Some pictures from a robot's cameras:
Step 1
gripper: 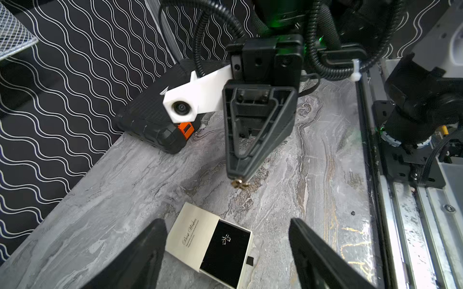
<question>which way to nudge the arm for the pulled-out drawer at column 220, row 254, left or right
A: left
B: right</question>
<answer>A</answer>
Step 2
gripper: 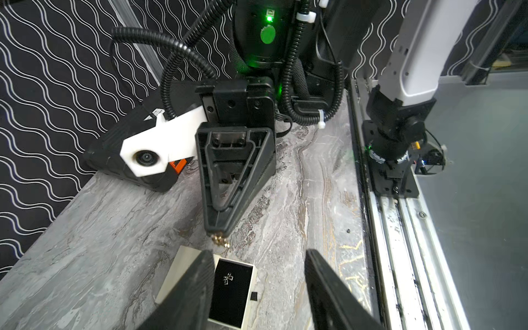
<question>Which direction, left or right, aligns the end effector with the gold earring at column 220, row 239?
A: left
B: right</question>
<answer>A</answer>
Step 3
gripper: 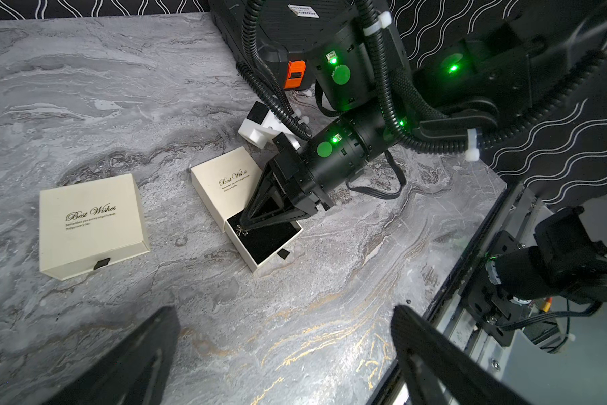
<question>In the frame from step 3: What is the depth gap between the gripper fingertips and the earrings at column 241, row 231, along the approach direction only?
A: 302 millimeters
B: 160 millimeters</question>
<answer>B</answer>
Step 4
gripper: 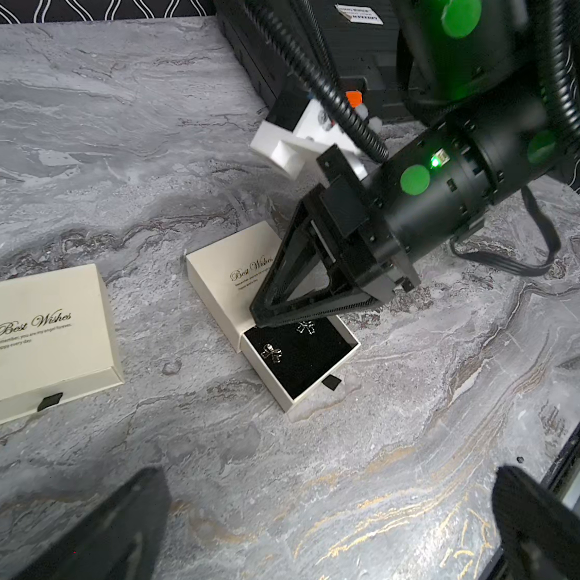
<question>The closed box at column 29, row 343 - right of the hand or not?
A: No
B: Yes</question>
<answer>A</answer>
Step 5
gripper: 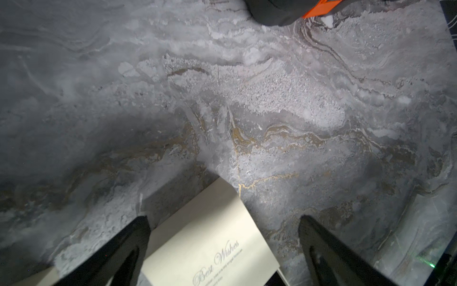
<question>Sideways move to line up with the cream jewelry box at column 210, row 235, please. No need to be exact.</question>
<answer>11 millimeters to the left</answer>
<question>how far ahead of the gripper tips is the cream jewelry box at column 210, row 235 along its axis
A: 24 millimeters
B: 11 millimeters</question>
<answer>B</answer>
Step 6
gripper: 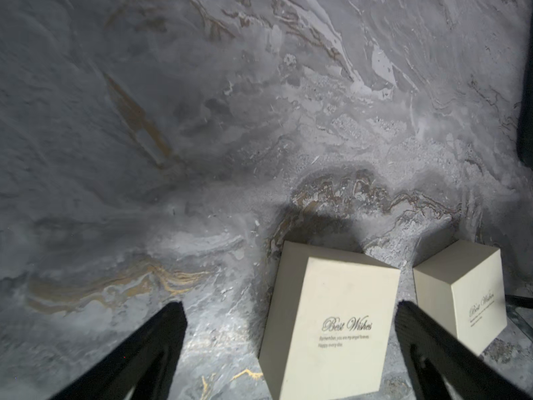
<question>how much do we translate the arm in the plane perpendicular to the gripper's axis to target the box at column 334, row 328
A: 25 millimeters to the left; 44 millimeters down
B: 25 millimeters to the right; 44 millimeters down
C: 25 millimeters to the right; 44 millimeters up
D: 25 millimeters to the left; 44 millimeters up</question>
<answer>B</answer>
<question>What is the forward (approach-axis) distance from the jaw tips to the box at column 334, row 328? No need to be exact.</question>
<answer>23 millimeters</answer>
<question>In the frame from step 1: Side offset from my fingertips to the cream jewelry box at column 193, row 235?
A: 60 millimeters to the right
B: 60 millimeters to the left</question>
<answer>B</answer>
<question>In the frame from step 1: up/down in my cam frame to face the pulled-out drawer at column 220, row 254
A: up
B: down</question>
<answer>B</answer>
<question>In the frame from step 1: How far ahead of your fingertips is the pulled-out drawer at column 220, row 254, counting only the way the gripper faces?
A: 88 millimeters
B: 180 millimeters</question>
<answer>A</answer>
